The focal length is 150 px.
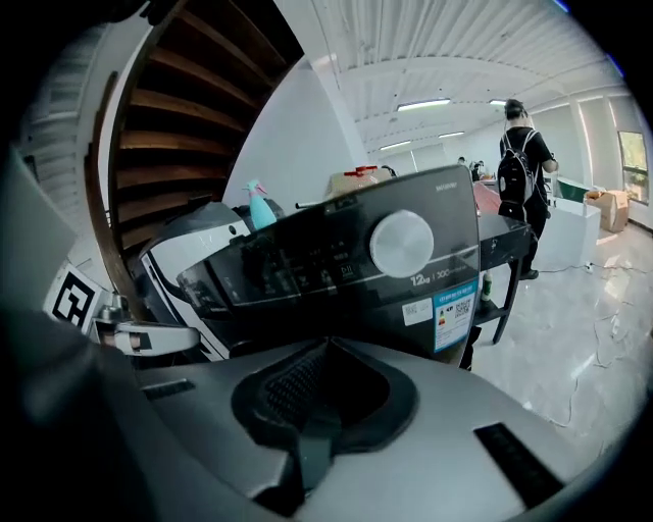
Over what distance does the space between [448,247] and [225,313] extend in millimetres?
367

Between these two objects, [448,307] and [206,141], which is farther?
[206,141]

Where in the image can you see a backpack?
[520,174]

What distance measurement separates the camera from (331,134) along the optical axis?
4.120 ft

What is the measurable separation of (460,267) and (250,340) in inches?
14.30

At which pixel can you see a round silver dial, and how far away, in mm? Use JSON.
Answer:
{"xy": [400, 244], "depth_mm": 138}

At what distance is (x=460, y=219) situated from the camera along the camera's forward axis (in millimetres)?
132

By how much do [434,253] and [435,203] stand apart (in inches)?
2.08

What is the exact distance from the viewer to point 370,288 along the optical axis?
0.175m

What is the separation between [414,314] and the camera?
179 millimetres

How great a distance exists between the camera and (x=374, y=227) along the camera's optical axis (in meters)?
0.150

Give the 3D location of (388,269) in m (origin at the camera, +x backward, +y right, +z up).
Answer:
(-0.148, 0.059, -0.008)

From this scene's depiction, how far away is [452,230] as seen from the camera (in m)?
0.138

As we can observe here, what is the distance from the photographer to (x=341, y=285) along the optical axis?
0.592ft

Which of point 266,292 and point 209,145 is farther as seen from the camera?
point 209,145

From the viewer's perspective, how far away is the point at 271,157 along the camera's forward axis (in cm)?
137.8

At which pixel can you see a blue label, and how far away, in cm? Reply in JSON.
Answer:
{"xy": [456, 317], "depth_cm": 17.4}

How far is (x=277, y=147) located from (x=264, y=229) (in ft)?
5.531

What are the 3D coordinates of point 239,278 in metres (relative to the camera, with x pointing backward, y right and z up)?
(-0.210, -0.134, -0.026)

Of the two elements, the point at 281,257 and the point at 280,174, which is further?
the point at 280,174
